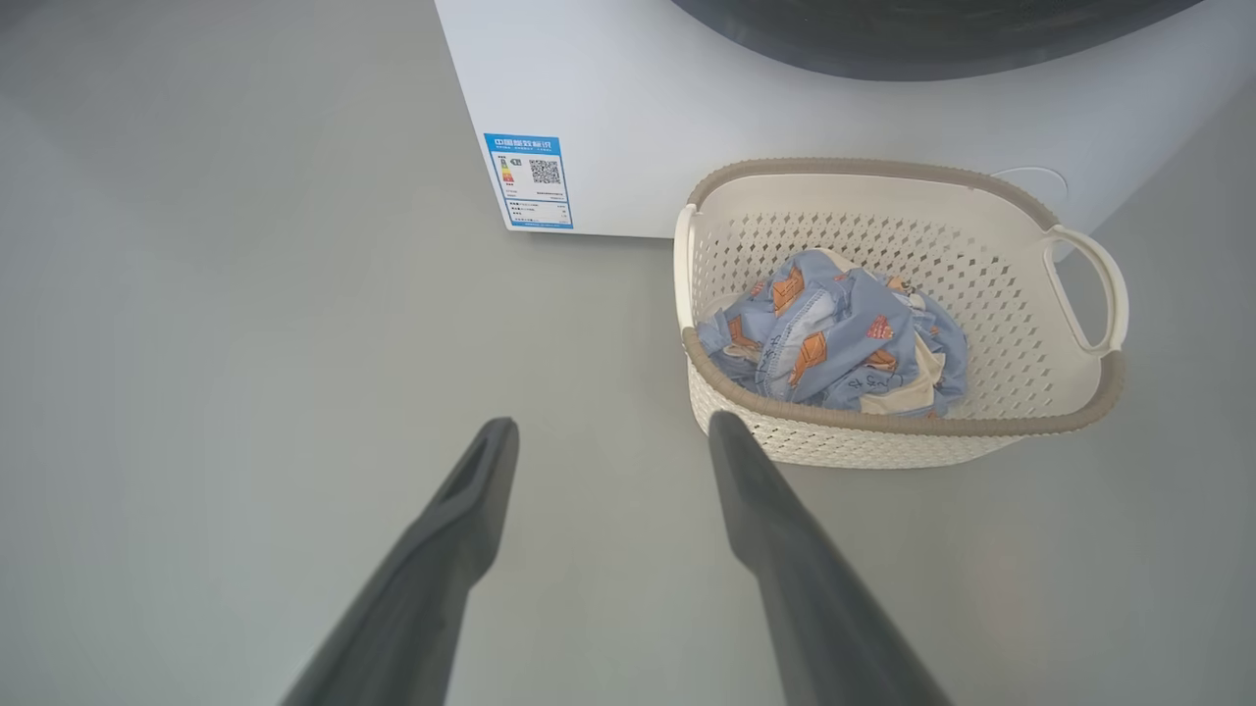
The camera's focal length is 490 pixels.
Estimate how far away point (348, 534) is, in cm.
38.4
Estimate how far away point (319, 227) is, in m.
0.552
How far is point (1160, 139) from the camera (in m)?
0.350
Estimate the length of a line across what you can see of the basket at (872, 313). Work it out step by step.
Real span ≈ 28.5 cm
Edges: (677, 313), (1127, 313)
Apparent span = 1127 − 677 = 450 px
